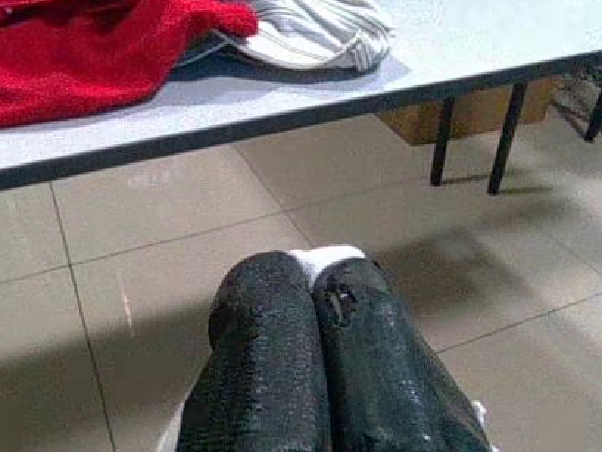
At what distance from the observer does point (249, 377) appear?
6.1 centimetres

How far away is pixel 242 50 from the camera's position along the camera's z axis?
1.439 ft

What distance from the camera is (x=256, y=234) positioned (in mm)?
1344

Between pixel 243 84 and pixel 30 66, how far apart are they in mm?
144

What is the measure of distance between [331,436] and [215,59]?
435 mm

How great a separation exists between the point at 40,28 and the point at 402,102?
25.8 centimetres

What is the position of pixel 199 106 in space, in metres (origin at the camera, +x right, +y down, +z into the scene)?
(-0.069, -0.079, 0.402)

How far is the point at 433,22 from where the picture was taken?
0.57 meters

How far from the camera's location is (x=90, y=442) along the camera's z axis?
36.45 inches

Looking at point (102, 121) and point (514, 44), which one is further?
point (514, 44)

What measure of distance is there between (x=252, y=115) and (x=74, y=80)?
121 mm

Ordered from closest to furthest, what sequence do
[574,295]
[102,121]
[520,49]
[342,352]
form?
[342,352] < [102,121] < [520,49] < [574,295]

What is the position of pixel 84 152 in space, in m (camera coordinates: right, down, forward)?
(-0.130, -0.044, 0.353)

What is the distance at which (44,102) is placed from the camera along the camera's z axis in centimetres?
37.4

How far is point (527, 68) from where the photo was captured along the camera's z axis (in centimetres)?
49.1

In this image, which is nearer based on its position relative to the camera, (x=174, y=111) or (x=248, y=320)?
(x=248, y=320)

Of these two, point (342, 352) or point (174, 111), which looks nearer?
point (342, 352)

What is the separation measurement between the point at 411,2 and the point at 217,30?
274mm

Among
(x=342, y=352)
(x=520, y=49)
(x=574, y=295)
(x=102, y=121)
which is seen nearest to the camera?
(x=342, y=352)

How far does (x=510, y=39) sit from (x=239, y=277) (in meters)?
0.52

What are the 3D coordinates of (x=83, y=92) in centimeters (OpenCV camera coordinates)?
(-14.2, -8.7, 38.6)

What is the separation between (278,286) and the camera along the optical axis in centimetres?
7.9

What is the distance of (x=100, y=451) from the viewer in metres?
0.92
